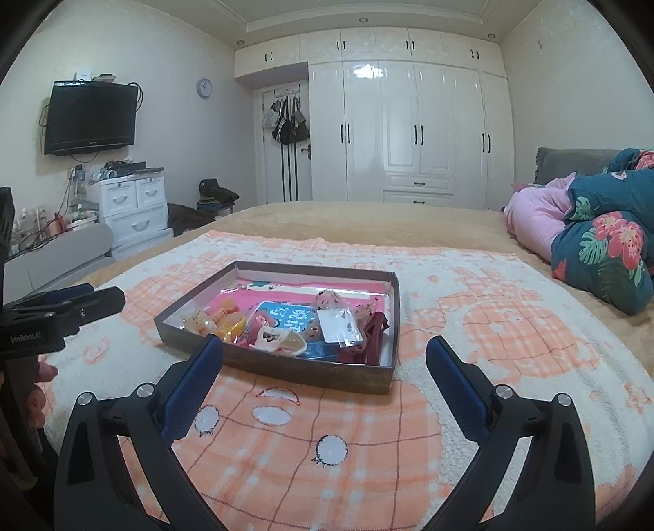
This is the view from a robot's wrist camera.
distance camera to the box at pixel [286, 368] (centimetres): 23
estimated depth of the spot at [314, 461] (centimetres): 15
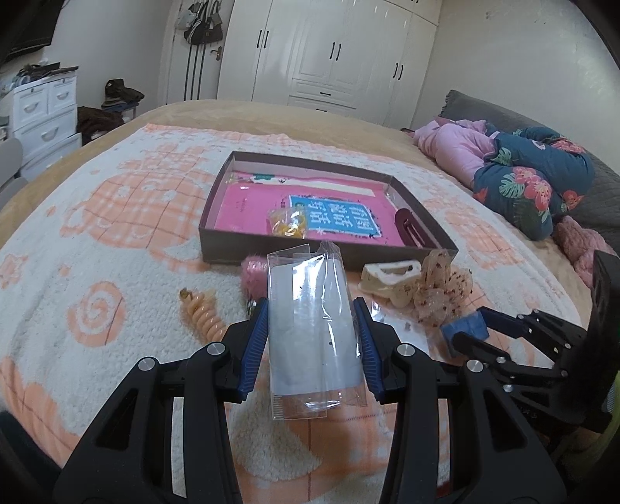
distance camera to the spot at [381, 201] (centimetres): 41
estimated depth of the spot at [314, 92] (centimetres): 225
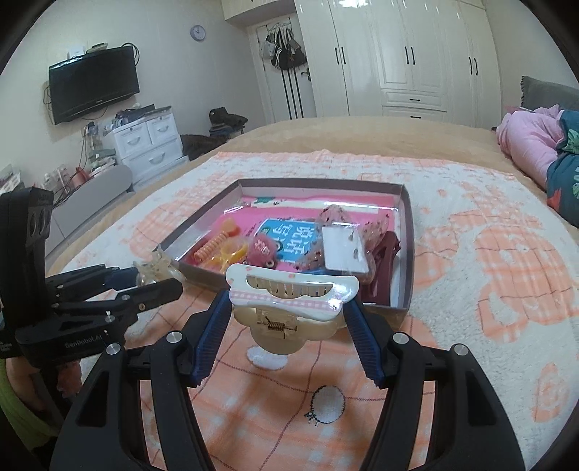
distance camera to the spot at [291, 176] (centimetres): 48
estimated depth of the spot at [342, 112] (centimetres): 225
